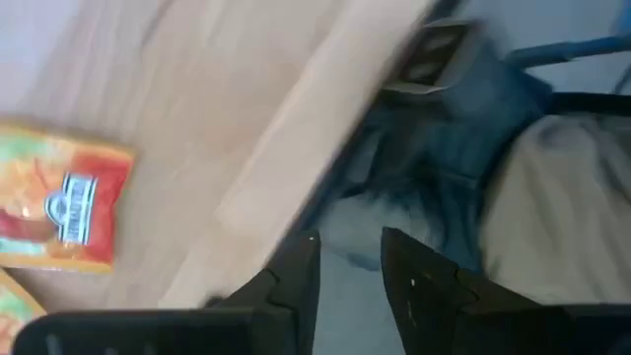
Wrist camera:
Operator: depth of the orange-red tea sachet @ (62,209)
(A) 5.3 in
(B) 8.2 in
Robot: A
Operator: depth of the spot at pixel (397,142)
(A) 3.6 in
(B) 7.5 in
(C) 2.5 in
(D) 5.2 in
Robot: B
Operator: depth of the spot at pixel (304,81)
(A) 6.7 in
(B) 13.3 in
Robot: A
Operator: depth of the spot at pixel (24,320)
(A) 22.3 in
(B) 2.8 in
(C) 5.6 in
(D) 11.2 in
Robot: C
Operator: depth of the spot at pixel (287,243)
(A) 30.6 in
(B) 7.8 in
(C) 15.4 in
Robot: B
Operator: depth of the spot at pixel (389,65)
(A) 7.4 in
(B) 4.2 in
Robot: A
